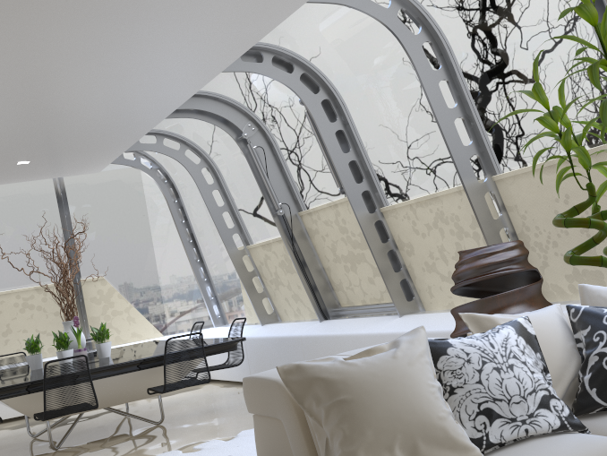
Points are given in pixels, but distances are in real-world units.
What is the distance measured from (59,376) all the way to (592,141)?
14.5ft

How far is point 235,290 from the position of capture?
11.0m

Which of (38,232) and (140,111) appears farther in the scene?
(38,232)

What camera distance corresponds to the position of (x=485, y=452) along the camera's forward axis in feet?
9.34

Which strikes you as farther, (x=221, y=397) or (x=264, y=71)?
(x=221, y=397)

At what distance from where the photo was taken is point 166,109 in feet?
23.6

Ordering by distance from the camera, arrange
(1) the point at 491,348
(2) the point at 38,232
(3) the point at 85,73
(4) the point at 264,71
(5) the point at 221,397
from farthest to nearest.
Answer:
(2) the point at 38,232 → (5) the point at 221,397 → (4) the point at 264,71 → (3) the point at 85,73 → (1) the point at 491,348

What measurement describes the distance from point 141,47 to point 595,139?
3.02 meters

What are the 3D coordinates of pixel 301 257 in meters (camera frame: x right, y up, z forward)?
(-0.02, -0.32, 8.57)

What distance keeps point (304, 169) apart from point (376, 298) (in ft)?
4.95

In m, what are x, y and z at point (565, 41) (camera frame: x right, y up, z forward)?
(1.64, 1.16, 4.96)

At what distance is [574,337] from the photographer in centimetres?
338

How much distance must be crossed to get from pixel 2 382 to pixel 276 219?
3.12 meters

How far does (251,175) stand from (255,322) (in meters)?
2.43

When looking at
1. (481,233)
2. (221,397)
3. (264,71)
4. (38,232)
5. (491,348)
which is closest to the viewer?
(491,348)

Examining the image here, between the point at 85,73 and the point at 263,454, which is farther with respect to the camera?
the point at 85,73

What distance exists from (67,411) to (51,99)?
8.15 feet

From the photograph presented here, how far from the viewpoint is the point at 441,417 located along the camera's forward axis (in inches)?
108

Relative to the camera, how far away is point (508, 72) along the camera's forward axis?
17.9 ft

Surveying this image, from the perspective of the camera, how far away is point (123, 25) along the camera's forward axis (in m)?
4.90

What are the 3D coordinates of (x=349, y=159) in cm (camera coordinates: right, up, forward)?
(42, 61, 719)

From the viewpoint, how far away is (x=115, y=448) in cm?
712

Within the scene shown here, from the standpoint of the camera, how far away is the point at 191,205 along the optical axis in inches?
435
